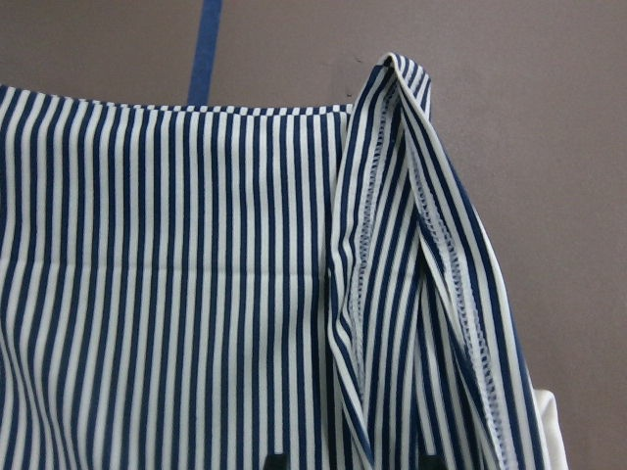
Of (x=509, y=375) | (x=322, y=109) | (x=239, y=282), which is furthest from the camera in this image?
(x=322, y=109)

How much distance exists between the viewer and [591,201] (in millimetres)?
220

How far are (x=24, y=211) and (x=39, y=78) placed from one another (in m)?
0.071

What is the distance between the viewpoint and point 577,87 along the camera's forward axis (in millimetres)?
239

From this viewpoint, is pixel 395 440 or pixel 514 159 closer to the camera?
pixel 395 440

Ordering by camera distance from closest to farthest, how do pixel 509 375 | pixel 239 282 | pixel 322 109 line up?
pixel 509 375 → pixel 239 282 → pixel 322 109

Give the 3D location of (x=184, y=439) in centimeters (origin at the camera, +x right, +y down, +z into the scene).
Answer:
(-5.1, 8.0, 17.7)

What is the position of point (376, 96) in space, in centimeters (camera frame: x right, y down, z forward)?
(2.9, -6.3, 20.9)

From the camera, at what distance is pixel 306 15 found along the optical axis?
0.796ft

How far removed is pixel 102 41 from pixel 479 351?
0.755ft

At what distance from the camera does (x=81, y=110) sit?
0.210m

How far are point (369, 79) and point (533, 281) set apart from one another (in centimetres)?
12.0

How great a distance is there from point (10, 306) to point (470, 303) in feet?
0.613

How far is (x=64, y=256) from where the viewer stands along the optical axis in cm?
19.4

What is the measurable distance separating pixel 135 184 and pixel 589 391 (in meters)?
0.217

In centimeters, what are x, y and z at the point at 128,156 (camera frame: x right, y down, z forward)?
(-8.3, -3.5, 20.3)

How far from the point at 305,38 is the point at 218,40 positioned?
4.5cm

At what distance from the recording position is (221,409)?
181 mm

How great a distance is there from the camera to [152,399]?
180 millimetres

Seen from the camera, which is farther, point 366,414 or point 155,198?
point 155,198

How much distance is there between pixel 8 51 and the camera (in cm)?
22.6

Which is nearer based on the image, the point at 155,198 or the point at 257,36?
the point at 155,198

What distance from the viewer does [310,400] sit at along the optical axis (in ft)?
0.602
